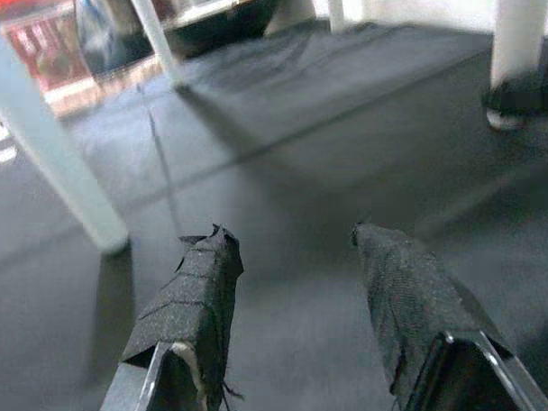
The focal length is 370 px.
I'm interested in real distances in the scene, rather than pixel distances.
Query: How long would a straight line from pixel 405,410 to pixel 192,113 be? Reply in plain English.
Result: The segment joining pixel 405,410 and pixel 192,113 has a length of 49.7 centimetres.
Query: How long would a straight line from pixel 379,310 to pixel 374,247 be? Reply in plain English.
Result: The segment joining pixel 379,310 and pixel 374,247 has a length of 1.5 centimetres.
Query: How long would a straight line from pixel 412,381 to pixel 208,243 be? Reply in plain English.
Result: The segment joining pixel 412,381 and pixel 208,243 has a length of 5.4 centimetres.
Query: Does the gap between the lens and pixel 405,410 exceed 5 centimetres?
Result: yes
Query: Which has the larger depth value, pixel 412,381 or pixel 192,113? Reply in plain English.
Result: Depth comparison of pixel 412,381 and pixel 192,113: the farther is pixel 192,113.
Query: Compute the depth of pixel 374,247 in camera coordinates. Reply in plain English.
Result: The camera's distance to pixel 374,247 comes out to 9.1 centimetres.
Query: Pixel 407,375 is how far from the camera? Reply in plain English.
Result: Relative to the camera, pixel 407,375 sits at a depth of 7.0 centimetres.
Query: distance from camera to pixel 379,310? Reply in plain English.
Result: In camera coordinates, pixel 379,310 has a depth of 8.6 centimetres.
